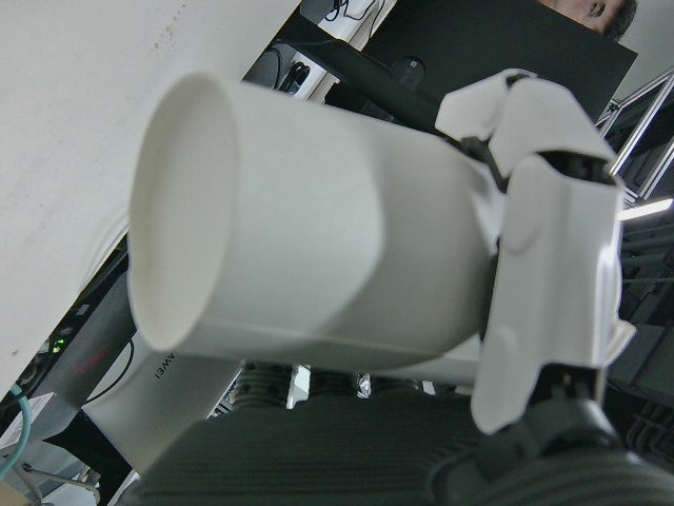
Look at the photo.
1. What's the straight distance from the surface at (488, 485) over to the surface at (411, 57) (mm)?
660 millimetres
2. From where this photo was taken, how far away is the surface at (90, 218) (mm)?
360 millimetres
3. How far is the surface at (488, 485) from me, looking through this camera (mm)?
75 millimetres
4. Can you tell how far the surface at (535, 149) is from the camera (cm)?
8.4 centimetres
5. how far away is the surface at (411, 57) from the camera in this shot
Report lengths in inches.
25.8 inches
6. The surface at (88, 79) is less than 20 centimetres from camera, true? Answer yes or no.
no
